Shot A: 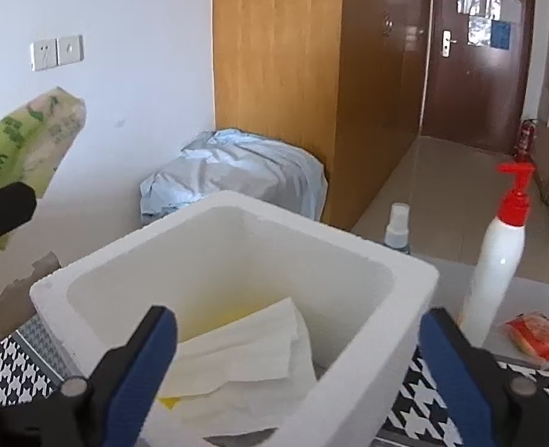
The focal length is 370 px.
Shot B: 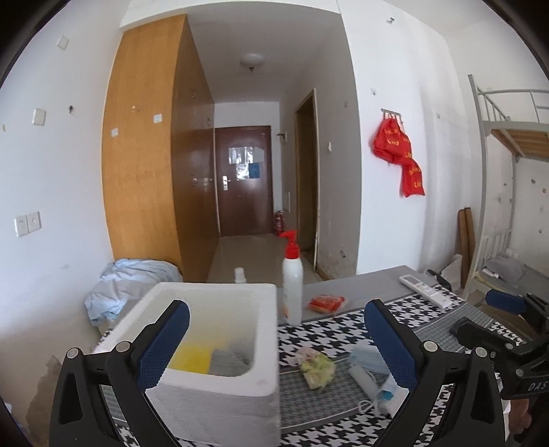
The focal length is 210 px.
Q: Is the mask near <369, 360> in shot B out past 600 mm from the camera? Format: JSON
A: {"result": false}
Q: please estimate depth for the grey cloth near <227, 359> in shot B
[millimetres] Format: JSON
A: {"result_mm": 243}
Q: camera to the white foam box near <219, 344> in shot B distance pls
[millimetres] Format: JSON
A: {"result_mm": 289}
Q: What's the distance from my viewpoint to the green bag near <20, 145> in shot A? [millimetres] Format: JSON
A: {"result_mm": 133}
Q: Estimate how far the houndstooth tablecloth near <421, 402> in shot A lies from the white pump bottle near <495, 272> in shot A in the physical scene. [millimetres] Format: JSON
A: {"result_mm": 134}
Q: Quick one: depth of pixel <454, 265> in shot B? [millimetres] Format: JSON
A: {"result_mm": 1512}
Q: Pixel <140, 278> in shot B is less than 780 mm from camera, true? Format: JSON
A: {"result": false}
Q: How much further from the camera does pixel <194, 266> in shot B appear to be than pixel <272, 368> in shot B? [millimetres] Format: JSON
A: {"result_mm": 1585}
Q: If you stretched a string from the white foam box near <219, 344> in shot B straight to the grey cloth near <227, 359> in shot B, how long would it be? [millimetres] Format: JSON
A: {"result_mm": 52}
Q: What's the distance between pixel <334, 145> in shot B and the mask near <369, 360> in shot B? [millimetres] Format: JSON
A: {"result_mm": 1717}
